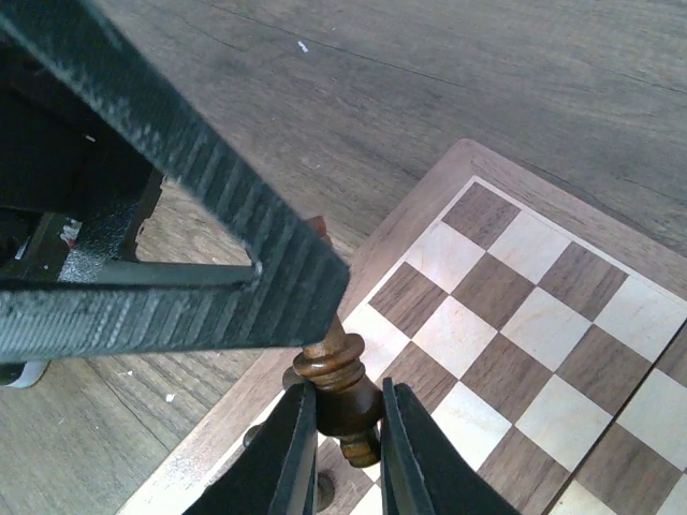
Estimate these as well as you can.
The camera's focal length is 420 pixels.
Between the point at column 542, row 425 and the point at column 414, row 41, which is nearer the lens?

the point at column 542, row 425

When you look at this photo, can you tell me which of the two, the point at column 395, row 484 or the point at column 120, row 479, is positioned farther away from the camera that took it?

the point at column 120, row 479

How far does the point at column 162, row 53 lie from the point of view of this shot?

0.372 meters

The point at column 669, row 48 closer than 0.12 meters to the lens? Yes or no?

no

What's the camera's distance to the point at column 279, row 75?

0.333 meters

